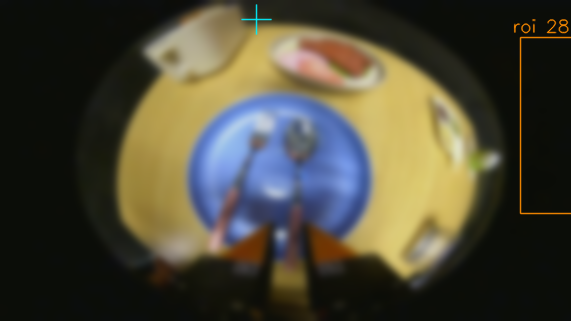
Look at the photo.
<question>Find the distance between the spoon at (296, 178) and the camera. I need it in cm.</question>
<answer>16.7</answer>
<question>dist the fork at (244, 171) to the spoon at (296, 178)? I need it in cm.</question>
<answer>6.0</answer>
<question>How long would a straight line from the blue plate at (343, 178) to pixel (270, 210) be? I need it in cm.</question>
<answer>9.8</answer>
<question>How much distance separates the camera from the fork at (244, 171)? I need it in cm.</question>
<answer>16.1</answer>
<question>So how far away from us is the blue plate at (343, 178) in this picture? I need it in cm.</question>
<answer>16.5</answer>
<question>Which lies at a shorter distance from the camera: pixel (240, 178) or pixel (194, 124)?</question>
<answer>pixel (240, 178)</answer>
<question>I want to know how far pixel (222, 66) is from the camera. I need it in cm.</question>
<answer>17.8</answer>
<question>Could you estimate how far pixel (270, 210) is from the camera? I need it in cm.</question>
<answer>16.8</answer>
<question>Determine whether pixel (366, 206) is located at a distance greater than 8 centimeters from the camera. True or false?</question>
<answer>true</answer>
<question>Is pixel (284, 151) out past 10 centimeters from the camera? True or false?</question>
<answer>true</answer>
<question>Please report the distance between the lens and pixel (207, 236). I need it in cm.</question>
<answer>17.6</answer>
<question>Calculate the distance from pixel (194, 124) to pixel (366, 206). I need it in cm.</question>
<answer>26.9</answer>
